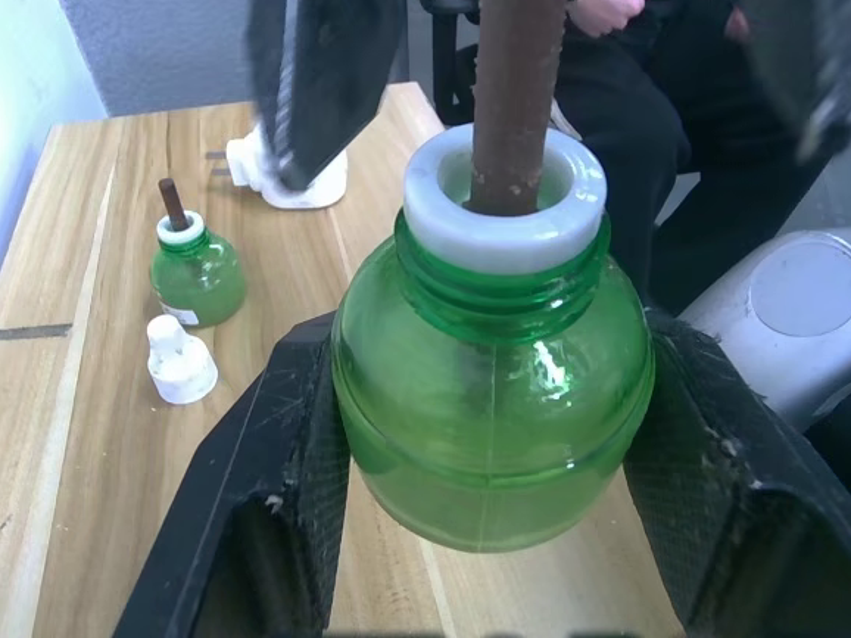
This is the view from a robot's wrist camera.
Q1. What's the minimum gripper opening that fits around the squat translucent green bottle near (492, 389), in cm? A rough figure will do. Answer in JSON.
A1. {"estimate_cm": 4}

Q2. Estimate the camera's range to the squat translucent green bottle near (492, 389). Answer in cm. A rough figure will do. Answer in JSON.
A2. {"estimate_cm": 6}

